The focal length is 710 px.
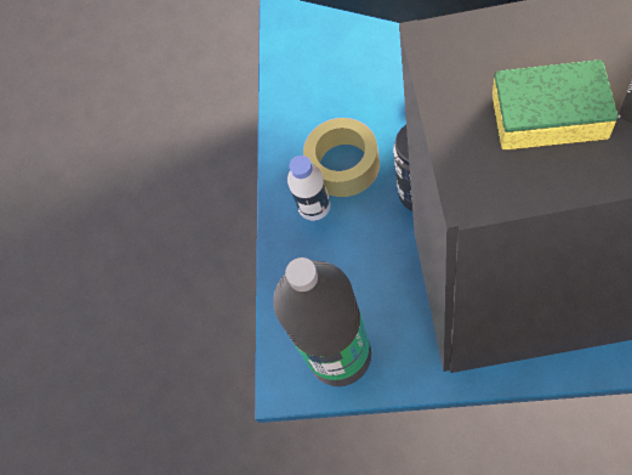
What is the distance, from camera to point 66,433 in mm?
1828

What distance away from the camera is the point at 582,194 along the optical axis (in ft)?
1.762

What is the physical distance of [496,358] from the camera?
0.919 metres

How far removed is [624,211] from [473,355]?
378 millimetres

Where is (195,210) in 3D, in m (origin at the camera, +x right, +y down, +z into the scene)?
(-0.336, -0.076, 2.033)

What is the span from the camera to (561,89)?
1.776 feet

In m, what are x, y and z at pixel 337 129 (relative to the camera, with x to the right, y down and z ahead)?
(0.033, -0.165, 1.087)

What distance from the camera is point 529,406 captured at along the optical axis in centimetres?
167.3

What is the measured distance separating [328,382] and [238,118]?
4.366 ft

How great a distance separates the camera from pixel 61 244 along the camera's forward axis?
6.740ft

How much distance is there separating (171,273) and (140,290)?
0.093 metres

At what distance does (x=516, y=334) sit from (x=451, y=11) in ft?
1.529

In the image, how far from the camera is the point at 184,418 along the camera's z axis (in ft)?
5.889

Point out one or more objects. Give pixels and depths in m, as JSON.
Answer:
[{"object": "sponge", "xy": [553, 105], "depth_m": 0.536}, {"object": "bottle", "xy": [323, 321], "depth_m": 0.749}]

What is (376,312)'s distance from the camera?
1.004 m
